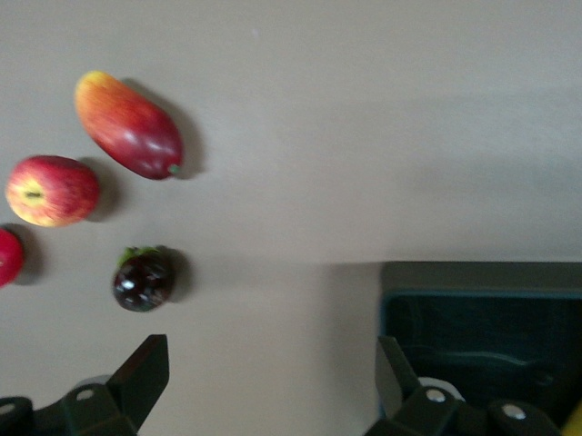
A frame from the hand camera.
**Does reaching the red-orange mango at (129, 123) mean moving the hand left or right?**
left

**Is the dark purple fruit at (143, 279) less than 0.09 meters from where the fingers end? (Y/N)**
N

**Should the gripper go up or down in the onboard camera view so it's aimed squarely at the red-orange mango at (129, 123)?**
up

**Measured only along the gripper's pointing direction, how far away from the fingertips is the red-orange mango at (129, 123)?**
0.153 meters

